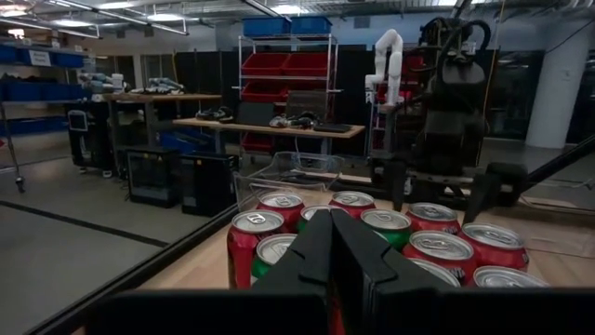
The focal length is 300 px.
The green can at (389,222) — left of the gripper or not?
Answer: No
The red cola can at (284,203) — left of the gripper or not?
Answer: Yes
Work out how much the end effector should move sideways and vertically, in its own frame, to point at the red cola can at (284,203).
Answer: 30 millimeters to the left, 110 millimeters down
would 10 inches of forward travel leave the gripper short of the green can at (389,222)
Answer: No
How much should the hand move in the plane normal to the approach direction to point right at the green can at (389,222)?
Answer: 84 millimeters to the right, 107 millimeters down
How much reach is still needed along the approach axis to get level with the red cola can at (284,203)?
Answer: 239 millimeters
